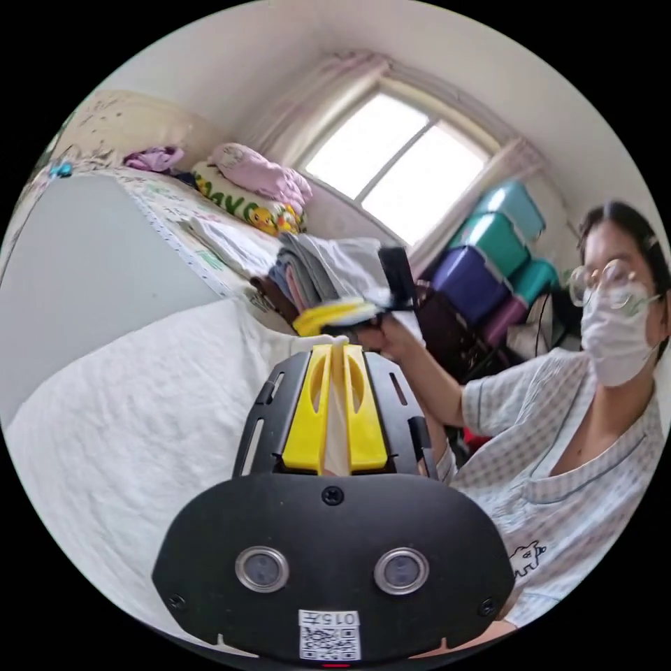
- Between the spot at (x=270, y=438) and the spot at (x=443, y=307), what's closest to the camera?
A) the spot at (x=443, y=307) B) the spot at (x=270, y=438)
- B
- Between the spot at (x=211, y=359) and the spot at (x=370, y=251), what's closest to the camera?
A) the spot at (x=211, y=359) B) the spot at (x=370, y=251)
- A
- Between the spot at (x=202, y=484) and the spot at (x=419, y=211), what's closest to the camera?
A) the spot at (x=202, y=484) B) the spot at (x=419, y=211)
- A
